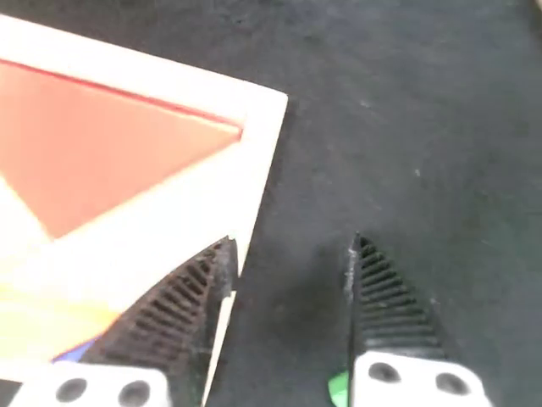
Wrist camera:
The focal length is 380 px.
What's the depth to the spot at pixel (395,237)? Use a full sentence.
The distance between the lens and the spot at pixel (395,237) is 13.6 cm.

What's the depth to the spot at pixel (494,358)? Use a full sentence.
The distance between the lens and the spot at pixel (494,358) is 15.8 cm.

What's the depth to the spot at pixel (404,13)? Use a full sentence.
The distance between the lens and the spot at pixel (404,13) is 11.3 cm.

What's the depth to the spot at pixel (452,58)? Use a full sentence.
The distance between the lens and the spot at pixel (452,58) is 11.7 cm.

What's the depth to the spot at pixel (456,326)? Use a full sentence.
The distance between the lens and the spot at pixel (456,326) is 15.1 cm.

What's the depth to the spot at pixel (241,275)? Use a full sentence.
The distance between the lens and the spot at pixel (241,275) is 13.8 cm.

the depth at the spot at pixel (30,306)? Use a full sentence.
By my estimate, the spot at pixel (30,306) is 13.5 cm from the camera.

Find the real distance, not the image one, between the spot at pixel (404,13) and the spot at pixel (494,358). Use a full sentence.
The actual distance between the spot at pixel (404,13) and the spot at pixel (494,358) is close to 13.8 cm.

